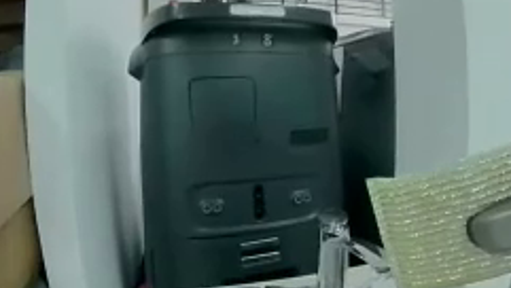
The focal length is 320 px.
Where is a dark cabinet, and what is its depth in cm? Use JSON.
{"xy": [238, 147], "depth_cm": 79.7}
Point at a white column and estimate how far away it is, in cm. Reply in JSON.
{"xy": [98, 20], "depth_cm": 86.1}
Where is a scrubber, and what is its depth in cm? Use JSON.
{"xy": [459, 219], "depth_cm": 19.1}
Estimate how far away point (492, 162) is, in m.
0.18
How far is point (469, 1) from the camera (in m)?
0.56
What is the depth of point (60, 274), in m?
0.64
